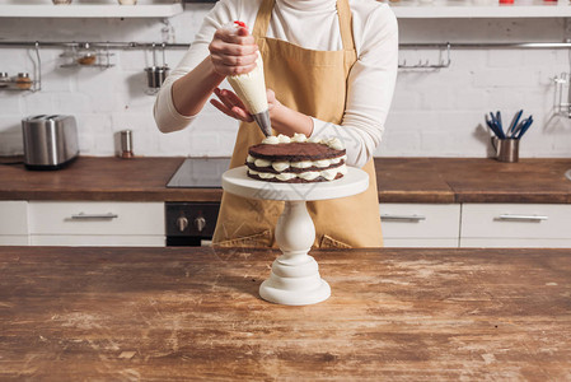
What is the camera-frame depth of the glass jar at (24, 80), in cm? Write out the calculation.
Edges: (24, 72), (24, 90)
Real span parallel to the image plane ≈ 8.1 cm
Apparent span = 90 - 72 = 18 px
Focal length ≈ 660 px
Depth = focal length × real span / apparent span = 660 × 8.1 / 18 = 297.0 cm
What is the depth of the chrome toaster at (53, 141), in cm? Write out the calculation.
Edges: (22, 141), (78, 141)
Real span parallel to the image plane ≈ 23.6 cm
Apparent span = 78 - 22 = 56 px
Depth = focal length × real span / apparent span = 660 × 23.6 / 56 = 278.1 cm
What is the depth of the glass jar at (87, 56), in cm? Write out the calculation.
Edges: (86, 42), (86, 65)
Real span parallel to the image plane ≈ 10.4 cm
Apparent span = 65 - 42 = 23 px
Depth = focal length × real span / apparent span = 660 × 10.4 / 23 = 298.4 cm
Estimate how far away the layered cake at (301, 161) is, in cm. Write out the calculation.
Edges: (245, 158), (345, 158)
Real span parallel to the image plane ≈ 20.0 cm
Apparent span = 345 - 245 = 100 px
Depth = focal length × real span / apparent span = 660 × 20.0 / 100 = 132.0 cm
